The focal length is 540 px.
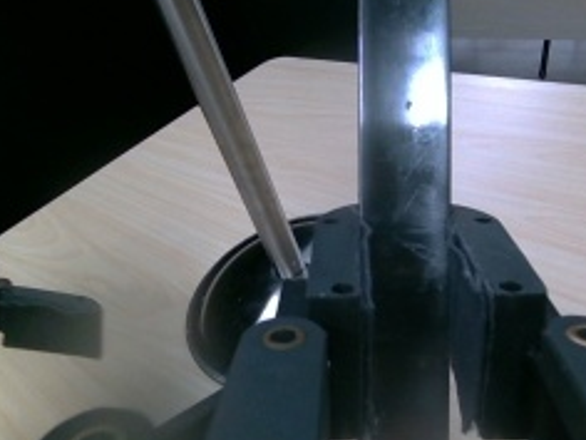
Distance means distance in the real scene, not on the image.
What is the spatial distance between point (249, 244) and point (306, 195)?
68 mm

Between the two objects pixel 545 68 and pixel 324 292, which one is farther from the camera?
pixel 545 68

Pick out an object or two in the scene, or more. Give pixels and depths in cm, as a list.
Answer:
- upright handle (401, 70): 8.6 cm

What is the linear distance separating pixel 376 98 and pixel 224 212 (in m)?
0.36

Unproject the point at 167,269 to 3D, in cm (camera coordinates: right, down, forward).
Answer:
(-8.9, 3.6, 40.3)

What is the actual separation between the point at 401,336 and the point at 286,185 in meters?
0.36

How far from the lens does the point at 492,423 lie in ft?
0.24

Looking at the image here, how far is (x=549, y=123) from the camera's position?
0.40 meters

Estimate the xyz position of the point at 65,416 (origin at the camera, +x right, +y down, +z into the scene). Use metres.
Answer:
(-0.128, 0.112, 0.323)

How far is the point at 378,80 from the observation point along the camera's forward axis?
0.284 ft

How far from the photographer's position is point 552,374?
6.3 cm

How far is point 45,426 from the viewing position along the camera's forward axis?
1.060 feet

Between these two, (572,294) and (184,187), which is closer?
(572,294)

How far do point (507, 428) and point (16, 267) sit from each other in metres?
0.48

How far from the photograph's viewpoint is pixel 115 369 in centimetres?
34.0

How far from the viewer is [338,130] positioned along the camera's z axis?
1.612 feet

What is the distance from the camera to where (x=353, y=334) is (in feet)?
0.24

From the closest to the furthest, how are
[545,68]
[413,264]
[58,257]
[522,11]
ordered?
[413,264]
[58,257]
[522,11]
[545,68]
